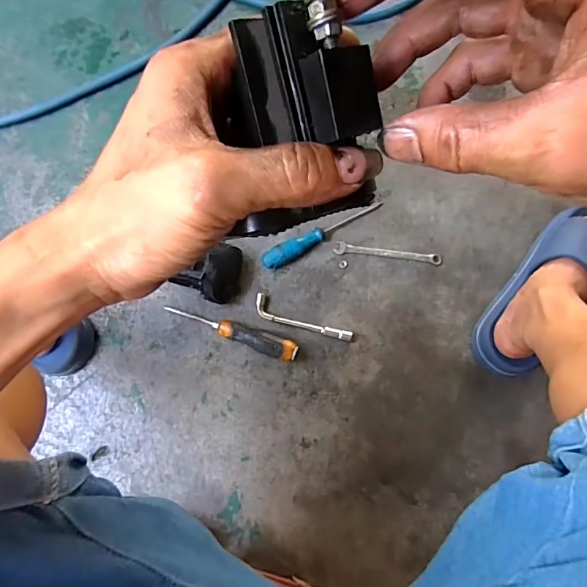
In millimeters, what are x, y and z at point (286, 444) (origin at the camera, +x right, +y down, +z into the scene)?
(-9, 205, 602)

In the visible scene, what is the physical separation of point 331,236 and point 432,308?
0.590 feet

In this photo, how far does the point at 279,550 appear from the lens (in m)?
0.575

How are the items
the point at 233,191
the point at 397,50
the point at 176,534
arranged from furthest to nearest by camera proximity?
the point at 176,534
the point at 397,50
the point at 233,191

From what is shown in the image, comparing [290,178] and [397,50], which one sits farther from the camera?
[397,50]

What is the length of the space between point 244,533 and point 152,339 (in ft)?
0.941

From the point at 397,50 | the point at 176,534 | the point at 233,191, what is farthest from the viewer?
the point at 176,534

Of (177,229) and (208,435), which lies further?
(208,435)

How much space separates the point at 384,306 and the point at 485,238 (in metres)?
0.181

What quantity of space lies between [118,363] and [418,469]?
17.23 inches

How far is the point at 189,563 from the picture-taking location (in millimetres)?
309

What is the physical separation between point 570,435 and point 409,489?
13.15 inches

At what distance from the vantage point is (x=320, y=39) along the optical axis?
0.526 ft

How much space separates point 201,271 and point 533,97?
48.6cm

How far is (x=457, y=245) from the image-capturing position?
65.4 centimetres

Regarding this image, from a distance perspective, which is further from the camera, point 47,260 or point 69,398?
point 69,398

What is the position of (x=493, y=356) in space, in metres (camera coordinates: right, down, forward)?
(0.273, 0.086, 0.606)

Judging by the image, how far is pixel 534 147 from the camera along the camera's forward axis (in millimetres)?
137

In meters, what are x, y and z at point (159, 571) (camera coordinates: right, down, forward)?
(-0.082, 0.171, 0.273)

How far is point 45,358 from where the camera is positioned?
58.5 cm

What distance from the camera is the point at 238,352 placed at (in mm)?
626

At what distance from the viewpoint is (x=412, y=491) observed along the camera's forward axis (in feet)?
1.950

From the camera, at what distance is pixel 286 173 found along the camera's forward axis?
157 millimetres
